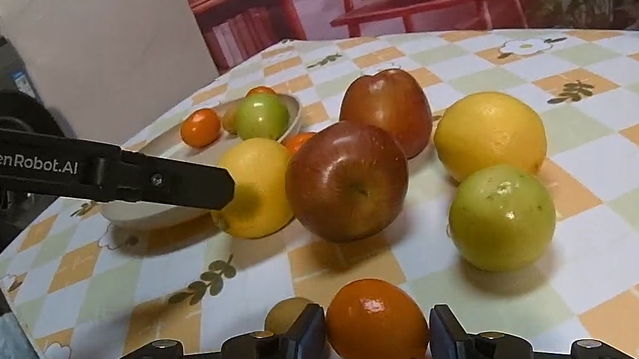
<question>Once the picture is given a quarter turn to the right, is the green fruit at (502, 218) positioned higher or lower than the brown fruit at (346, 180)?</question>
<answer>lower</answer>
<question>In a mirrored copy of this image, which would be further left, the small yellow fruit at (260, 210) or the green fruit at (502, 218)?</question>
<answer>the green fruit</answer>
